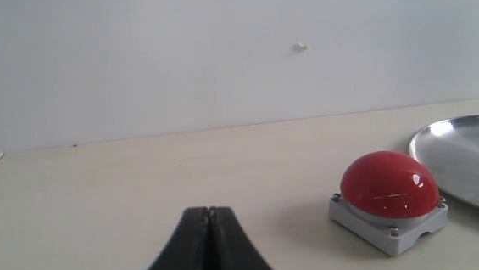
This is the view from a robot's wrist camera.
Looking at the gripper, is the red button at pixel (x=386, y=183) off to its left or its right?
right
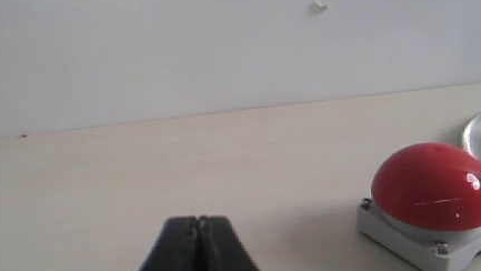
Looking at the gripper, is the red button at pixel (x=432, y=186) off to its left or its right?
right
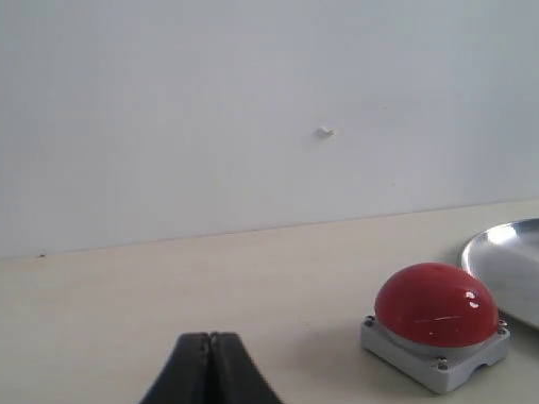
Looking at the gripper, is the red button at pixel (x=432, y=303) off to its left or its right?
right
